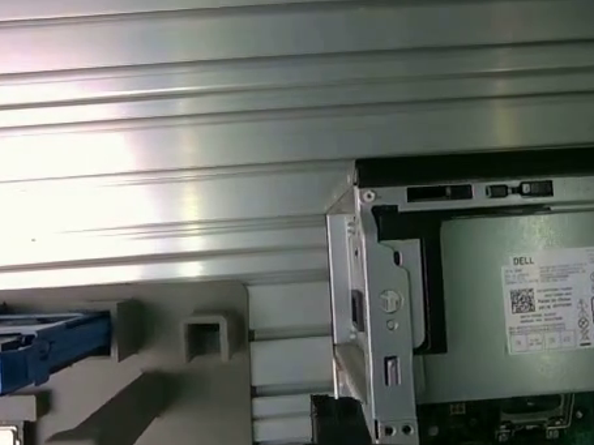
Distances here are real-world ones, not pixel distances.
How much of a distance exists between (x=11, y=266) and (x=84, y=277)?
2.10 inches

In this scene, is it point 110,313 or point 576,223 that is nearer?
point 576,223

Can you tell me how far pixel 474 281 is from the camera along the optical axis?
21.5 cm

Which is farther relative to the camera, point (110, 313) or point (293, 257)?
point (293, 257)

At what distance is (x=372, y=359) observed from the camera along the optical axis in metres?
0.198

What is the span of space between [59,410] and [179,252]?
5.32 inches

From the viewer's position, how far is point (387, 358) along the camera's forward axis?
7.80 inches

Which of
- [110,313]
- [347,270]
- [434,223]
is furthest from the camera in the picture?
[347,270]

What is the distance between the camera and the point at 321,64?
381 mm

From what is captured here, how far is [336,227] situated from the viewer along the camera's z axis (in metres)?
0.364

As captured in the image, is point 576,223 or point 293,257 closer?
point 576,223

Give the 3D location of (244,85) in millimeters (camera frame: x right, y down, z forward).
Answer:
(-38, -101, 380)

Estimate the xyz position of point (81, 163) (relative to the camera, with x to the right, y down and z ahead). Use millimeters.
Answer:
(-156, -43, 376)

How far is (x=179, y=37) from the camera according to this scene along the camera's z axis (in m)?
0.382

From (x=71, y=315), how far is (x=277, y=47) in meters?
0.238

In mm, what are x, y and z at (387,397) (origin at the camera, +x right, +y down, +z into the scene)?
(35, 67, 197)

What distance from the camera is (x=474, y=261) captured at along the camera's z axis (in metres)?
0.215

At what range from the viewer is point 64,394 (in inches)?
13.98

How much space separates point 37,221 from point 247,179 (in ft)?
0.508

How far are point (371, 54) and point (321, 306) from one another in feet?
0.620

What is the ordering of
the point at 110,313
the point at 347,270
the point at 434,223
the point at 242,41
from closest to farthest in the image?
the point at 434,223, the point at 110,313, the point at 347,270, the point at 242,41

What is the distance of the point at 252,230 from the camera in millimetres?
374

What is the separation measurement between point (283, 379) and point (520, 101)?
0.879 feet
